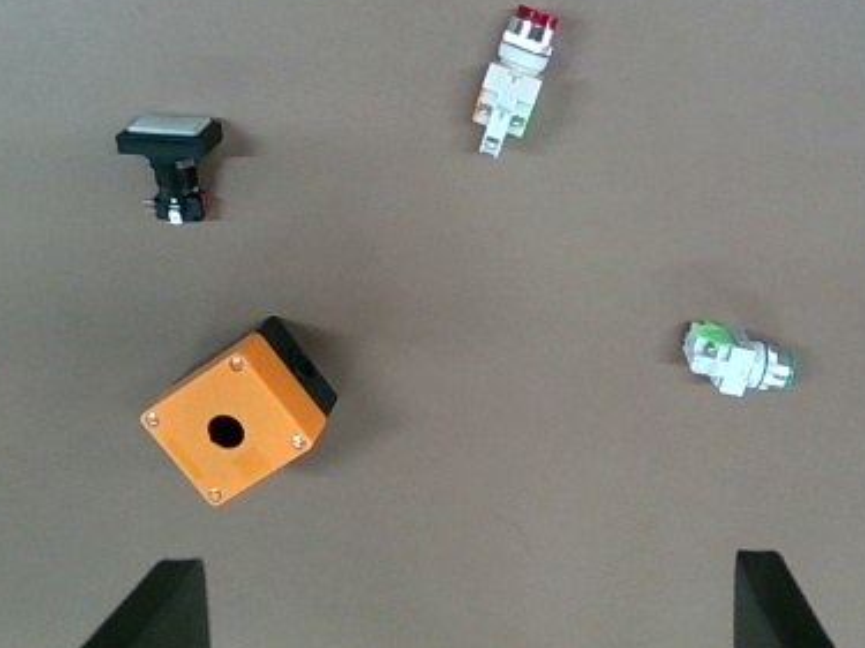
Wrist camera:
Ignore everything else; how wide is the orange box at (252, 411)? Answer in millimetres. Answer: approx. 98 mm
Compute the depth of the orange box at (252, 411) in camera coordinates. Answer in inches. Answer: approx. 20.2 in
